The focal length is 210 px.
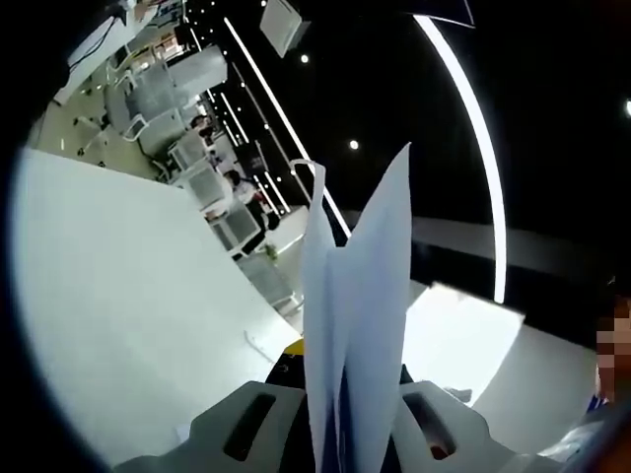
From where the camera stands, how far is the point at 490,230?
1925 millimetres

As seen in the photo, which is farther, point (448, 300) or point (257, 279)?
point (448, 300)

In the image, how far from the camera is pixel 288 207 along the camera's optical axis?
640.9cm

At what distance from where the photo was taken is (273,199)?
20.683ft

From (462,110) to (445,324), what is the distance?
268.6cm

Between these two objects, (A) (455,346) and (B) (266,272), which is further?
(A) (455,346)

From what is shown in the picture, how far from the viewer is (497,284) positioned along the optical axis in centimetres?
178.5

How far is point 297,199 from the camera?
20.801ft

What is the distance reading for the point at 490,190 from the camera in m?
1.37

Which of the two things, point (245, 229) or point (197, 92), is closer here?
point (245, 229)

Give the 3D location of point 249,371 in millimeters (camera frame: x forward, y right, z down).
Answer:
(304, -158, 249)

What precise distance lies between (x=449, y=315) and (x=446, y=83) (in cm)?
294.9

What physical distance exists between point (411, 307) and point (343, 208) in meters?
2.60

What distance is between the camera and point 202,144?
2534 mm

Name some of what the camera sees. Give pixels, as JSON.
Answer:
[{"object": "papers", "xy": [361, 296]}]

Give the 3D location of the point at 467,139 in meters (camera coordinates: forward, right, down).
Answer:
(1.630, 1.365, -1.004)

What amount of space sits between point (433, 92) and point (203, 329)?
246.3cm

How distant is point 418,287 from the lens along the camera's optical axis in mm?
3314
